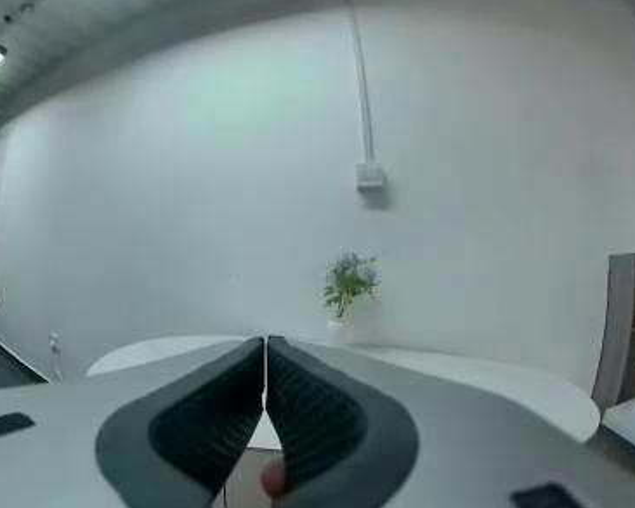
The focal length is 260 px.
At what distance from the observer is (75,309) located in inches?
41.15

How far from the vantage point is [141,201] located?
99.6 cm

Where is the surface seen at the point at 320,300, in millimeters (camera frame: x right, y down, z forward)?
(10, 158, 898)

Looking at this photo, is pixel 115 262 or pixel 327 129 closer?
pixel 327 129

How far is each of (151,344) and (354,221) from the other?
0.763m

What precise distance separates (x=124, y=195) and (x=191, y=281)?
572mm

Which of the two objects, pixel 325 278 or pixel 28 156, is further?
pixel 28 156

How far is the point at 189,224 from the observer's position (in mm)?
962

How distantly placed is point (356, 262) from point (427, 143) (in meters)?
0.502

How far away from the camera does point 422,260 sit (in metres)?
0.859

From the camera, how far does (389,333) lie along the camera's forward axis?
0.870 metres

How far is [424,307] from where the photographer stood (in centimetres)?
85.6

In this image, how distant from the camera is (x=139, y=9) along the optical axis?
3.147 feet

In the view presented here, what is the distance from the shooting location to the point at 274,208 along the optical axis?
92.0 cm

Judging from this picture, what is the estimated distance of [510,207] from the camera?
818 millimetres

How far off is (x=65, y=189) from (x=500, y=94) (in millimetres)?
2230

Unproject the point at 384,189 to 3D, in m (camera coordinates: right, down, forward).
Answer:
(0.230, -0.212, 0.873)

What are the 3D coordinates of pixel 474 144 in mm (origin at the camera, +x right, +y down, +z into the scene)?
(568, -361, 831)

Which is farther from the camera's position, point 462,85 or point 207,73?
point 207,73

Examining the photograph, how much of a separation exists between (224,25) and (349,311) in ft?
4.737

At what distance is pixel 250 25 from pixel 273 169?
791 millimetres
